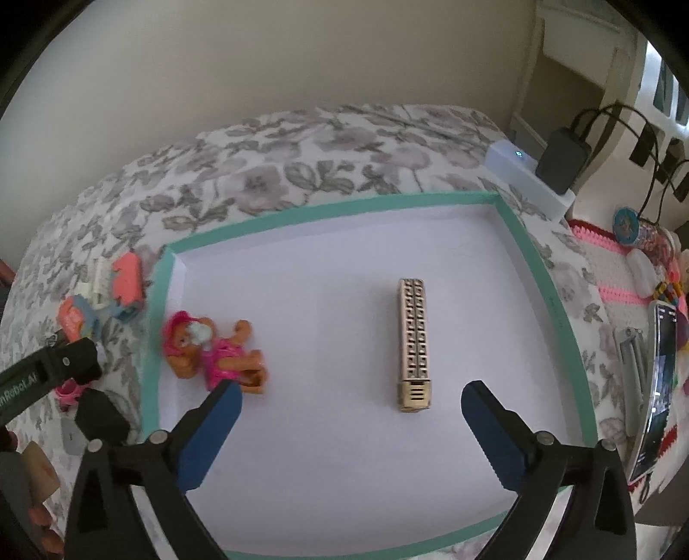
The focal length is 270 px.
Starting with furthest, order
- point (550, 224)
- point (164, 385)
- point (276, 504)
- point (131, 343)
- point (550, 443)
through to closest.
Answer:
point (550, 224) > point (131, 343) > point (164, 385) > point (276, 504) > point (550, 443)

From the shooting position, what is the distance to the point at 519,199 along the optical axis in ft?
0.760

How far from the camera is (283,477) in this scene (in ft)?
0.439

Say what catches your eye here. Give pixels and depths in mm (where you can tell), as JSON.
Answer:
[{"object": "gold patterned bar", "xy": [414, 344], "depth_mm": 148}, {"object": "phone", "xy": [659, 387]}, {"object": "metal clip", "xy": [633, 357]}, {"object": "black charger", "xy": [555, 161], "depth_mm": 176}]

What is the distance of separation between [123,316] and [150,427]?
122 millimetres

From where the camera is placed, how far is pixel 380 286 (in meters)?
0.187

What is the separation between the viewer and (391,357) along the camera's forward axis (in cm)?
16.5

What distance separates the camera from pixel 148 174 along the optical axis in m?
0.302

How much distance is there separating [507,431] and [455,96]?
0.517 meters

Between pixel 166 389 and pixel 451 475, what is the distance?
0.204 meters

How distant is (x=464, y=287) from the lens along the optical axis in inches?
7.26

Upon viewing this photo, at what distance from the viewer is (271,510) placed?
0.124 metres

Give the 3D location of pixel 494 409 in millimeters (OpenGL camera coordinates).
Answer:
(51, -37, -79)

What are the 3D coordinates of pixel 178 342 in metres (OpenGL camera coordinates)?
(-0.108, -0.024, -0.140)

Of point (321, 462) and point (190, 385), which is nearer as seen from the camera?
point (321, 462)

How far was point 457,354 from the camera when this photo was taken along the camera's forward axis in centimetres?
16.3

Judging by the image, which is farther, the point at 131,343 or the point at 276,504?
the point at 131,343

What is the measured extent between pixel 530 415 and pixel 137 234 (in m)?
0.425
